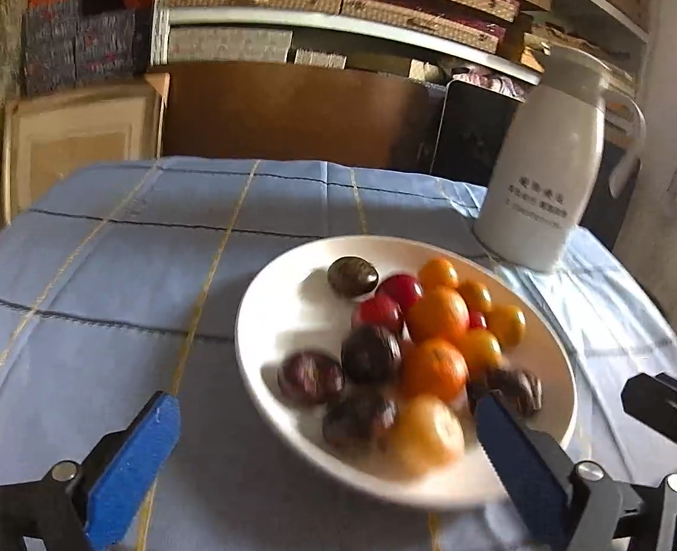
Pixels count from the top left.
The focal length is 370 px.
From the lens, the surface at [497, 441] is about 9 cm away.
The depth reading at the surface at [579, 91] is 33 cm.
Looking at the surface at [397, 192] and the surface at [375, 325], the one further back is the surface at [397, 192].
